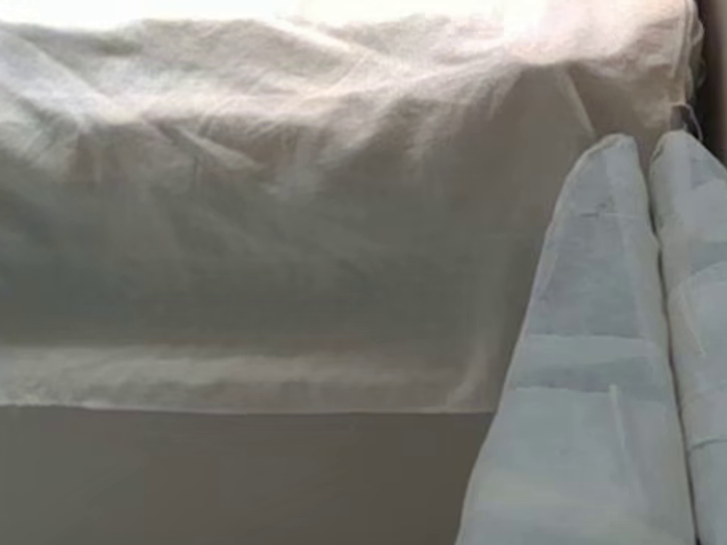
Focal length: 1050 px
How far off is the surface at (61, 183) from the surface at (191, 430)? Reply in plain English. Somewhere around 23.7 cm.
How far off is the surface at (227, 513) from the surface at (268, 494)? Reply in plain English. Somewhere around 5.9 cm.
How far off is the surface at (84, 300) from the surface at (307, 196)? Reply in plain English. Somewhere around 22.6 cm.
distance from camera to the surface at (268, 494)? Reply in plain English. 103.2 cm from the camera.
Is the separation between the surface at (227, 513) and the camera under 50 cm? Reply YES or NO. NO
